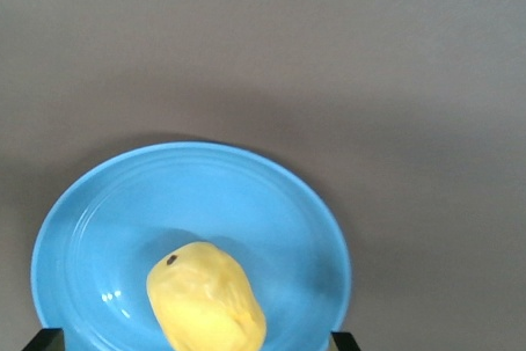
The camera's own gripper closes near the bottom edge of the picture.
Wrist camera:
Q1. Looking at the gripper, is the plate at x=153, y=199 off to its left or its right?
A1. left

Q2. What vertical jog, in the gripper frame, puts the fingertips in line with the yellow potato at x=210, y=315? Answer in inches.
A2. 1.2 inches down

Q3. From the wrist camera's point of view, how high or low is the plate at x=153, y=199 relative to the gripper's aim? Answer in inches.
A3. 1.3 inches up

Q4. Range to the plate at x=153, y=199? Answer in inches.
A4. 11.0 inches

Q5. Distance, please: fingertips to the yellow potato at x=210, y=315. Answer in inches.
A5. 3.7 inches

